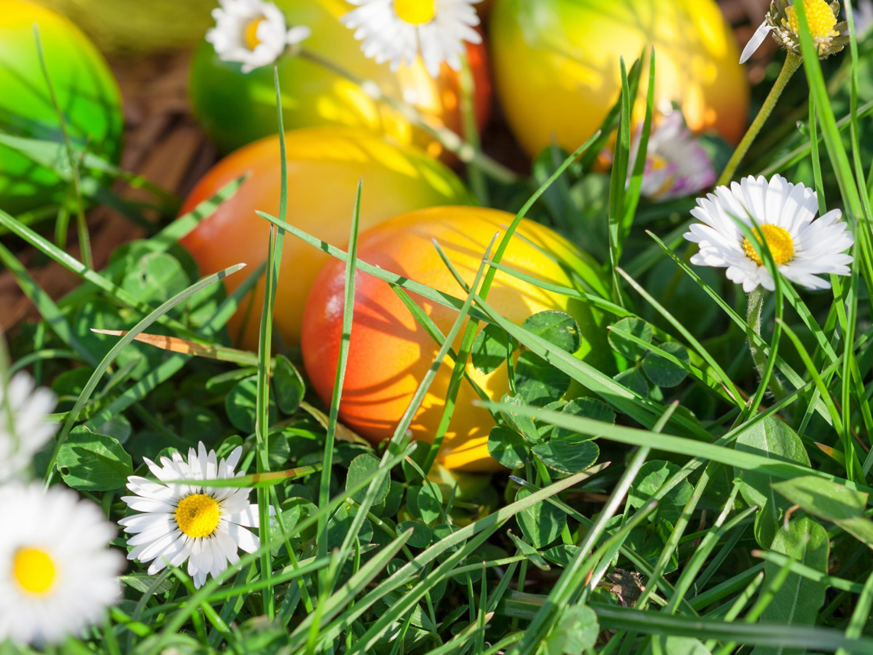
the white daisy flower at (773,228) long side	2 centimetres
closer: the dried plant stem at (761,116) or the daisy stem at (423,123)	the dried plant stem
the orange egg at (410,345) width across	5 centimetres
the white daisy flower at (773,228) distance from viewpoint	17 centimetres
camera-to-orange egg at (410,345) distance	19 centimetres
